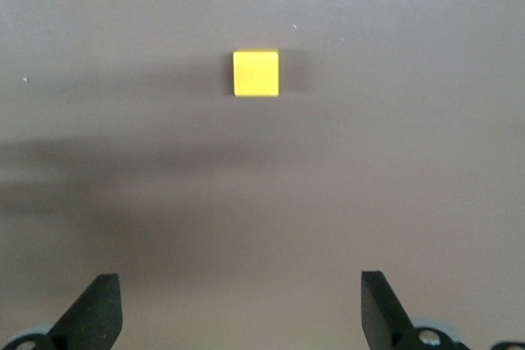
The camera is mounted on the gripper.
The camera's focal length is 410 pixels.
The width of the yellow block is 5.0 cm.
